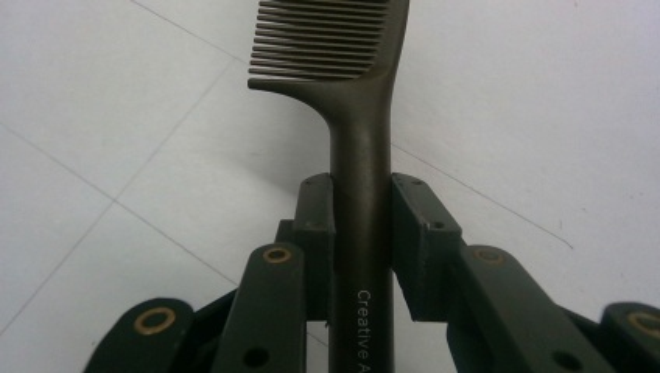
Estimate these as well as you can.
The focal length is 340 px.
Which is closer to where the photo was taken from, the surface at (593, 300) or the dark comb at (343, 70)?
the dark comb at (343, 70)

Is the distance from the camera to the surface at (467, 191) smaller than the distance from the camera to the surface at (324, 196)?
no

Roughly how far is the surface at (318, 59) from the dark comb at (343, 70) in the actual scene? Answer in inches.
approx. 0.3 in

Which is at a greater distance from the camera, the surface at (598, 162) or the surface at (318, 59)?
the surface at (598, 162)

